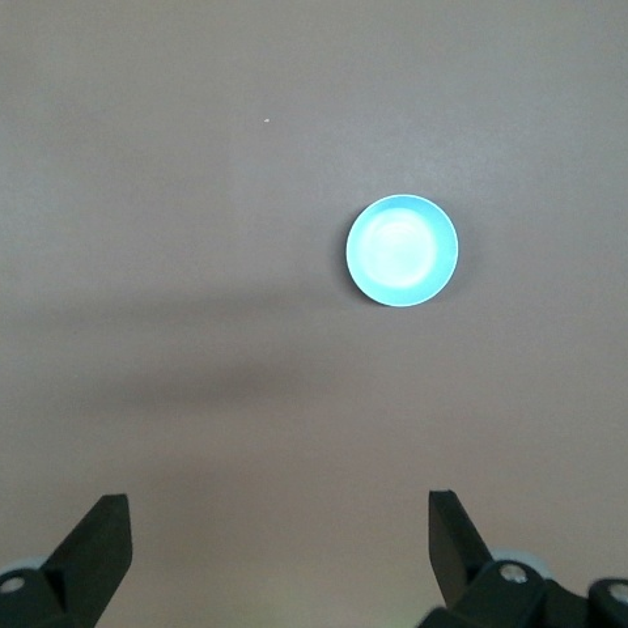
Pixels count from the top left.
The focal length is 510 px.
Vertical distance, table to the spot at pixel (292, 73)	0 in
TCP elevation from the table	17 in
